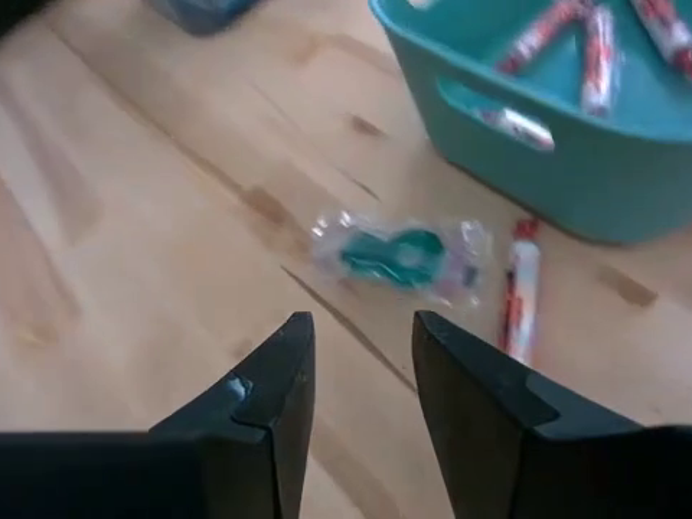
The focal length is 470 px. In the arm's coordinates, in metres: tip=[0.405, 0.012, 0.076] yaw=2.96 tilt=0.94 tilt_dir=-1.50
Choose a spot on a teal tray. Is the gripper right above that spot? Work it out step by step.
Teal tray: at (639, 166)
Spot straight below the gripper: (431, 409)
Offset right in the image ≈ 0.071 m
Offset up in the image ≈ 0.047 m
Image right, in the arm's axes = (cos(yaw), sin(yaw)) = (cos(2.96), sin(2.96)) = (-0.984, 0.181)
Image up, in the arm's axes = (-sin(yaw), cos(yaw)) = (-0.181, -0.984)
Move = offset right · image right + offset up · image up = 0.071 · (-0.984, 0.181) + 0.047 · (-0.181, -0.984) = (-0.078, -0.033) m
Target = tip + move = (0.405, 0.012) + (-0.078, -0.033) = (0.327, -0.021) m
Distance to move = √((-0.078)² + (-0.033)²) = 0.085 m
Lined up (within 0.02 m)? 0.085 ≥ 0.02, so no
